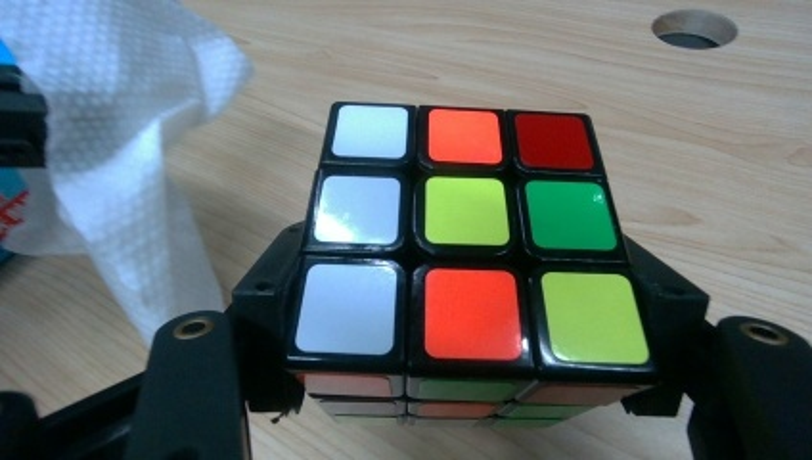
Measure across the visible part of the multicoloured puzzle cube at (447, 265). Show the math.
Real span ≈ 4.9 cm
Opposite edges: (300, 260), (631, 272)
Apparent span = √((631 - 300)² + (272 - 260)²) = 331 px
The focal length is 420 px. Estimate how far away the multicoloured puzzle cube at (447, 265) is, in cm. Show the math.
Depth = focal length · real span / apparent span = 420 · 4.9 / 331 = 6.2 cm
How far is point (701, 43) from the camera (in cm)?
28.2
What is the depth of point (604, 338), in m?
0.06
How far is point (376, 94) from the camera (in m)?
0.28
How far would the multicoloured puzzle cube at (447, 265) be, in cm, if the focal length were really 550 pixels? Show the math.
Depth = focal length · real span / apparent span = 550 · 4.9 / 331 = 8.1 cm
